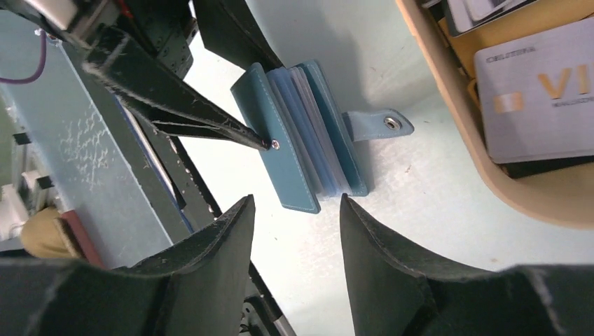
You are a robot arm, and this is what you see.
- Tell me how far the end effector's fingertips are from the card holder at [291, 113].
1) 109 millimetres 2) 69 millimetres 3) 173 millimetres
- 2)
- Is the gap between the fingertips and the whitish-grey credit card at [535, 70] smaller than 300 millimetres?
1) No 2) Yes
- 2)
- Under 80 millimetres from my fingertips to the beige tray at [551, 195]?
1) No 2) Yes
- 1)
